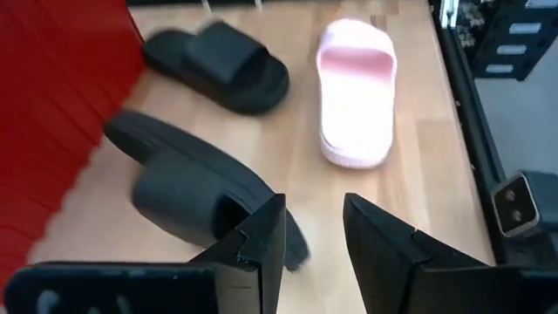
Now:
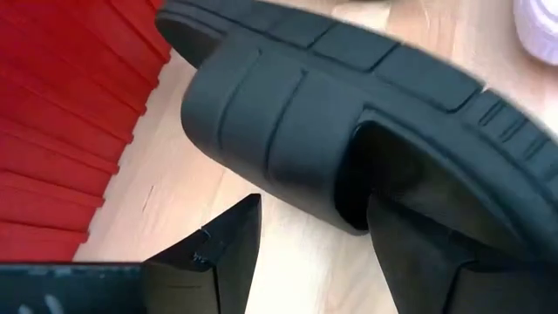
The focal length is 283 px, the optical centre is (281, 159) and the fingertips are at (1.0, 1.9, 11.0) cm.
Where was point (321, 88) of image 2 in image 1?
[204, 180]
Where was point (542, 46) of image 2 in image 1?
[334, 158]
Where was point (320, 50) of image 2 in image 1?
[206, 162]
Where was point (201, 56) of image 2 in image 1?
[143, 157]
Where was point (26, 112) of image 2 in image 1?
out of view
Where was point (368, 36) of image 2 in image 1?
[224, 157]
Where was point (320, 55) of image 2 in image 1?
[205, 165]
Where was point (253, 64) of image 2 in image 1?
[177, 168]
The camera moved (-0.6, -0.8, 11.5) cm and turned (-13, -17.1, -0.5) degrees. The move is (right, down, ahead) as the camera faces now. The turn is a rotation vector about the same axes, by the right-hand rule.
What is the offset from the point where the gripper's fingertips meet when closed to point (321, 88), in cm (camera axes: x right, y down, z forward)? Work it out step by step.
In image 1: (204, 180)
Lens distortion: small
With the camera's turn undone = (204, 180) rotated by (13, 17.1, 0.5) degrees = (290, 115)
Disparity in x = 290 - 321 = -31 px
Pixels from centre = 290 - 281 = 9 px
Depth = (focal length * move right - pixels from centre * move ahead) / disparity = (283 * (-0.6) - 9 * 11.5) / (-31) = (-169.8 - 103.5) / (-31) = -273.3 / (-31) = 8.8 cm
Right of the camera = (x - centre x) * depth / focal length = (321 - 281) * 8.8 / 283 = 1.2 cm
Down from the camera = (y - centre y) * depth / focal length = (88 - 159) * 8.8 / 283 = -2.2 cm
From the fingertips = (right, down, depth) - fingertips = (1.2, -2.2, 8.8) - (1.0, 1.9, 11.0) = (0.2, -4.1, -2.2) cm
Would the fingertips close on that exact spot? no
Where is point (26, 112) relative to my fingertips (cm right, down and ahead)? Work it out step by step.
In image 1: out of view, so can't triangulate
Estimated depth: about 18.8 cm
Right of the camera: about -17.2 cm
Down from the camera: about -3.2 cm
From the fingertips = (right, down, depth) - fingertips = (-17.2, -3.2, 18.8) - (1.0, 1.9, 11.0) = (-18.2, -5.1, 7.8) cm
Would the fingertips close on that exact spot? no
